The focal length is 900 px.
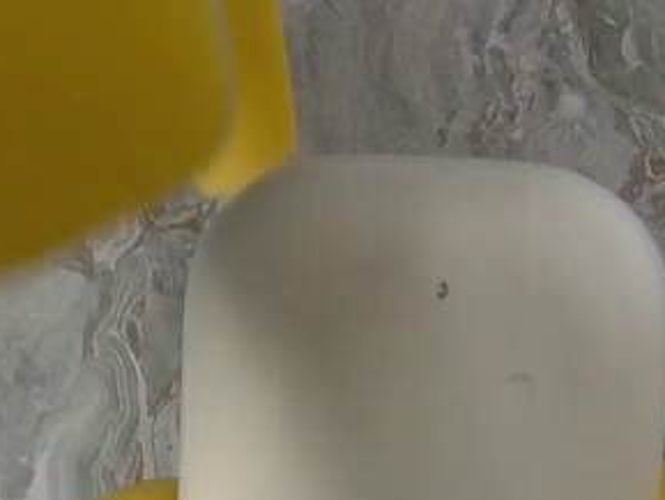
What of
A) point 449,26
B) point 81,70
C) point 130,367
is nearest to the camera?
point 81,70

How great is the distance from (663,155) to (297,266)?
1.521 ft

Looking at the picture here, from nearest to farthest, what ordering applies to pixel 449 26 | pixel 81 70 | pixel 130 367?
pixel 81 70 → pixel 130 367 → pixel 449 26

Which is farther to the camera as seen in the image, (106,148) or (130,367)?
(130,367)

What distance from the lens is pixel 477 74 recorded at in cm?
46.2

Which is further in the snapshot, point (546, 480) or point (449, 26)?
point (449, 26)

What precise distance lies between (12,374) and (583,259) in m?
0.293

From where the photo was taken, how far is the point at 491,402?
2.81 inches

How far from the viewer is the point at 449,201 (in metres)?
0.072

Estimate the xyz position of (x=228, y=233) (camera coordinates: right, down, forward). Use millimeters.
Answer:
(-9, -1, 77)

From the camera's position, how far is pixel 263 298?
73 mm

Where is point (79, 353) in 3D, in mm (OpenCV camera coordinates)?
(-92, 37, 341)

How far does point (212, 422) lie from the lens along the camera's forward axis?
0.251ft

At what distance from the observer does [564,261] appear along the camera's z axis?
0.072m

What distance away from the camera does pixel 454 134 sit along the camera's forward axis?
441 millimetres

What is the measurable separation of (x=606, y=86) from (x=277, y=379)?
18.23 inches

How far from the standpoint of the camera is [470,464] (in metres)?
0.072

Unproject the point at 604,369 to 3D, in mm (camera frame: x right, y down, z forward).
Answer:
(22, 10, 73)

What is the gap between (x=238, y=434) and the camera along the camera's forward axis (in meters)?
0.075

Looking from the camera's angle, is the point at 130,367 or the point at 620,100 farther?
the point at 620,100

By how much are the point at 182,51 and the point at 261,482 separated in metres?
0.035
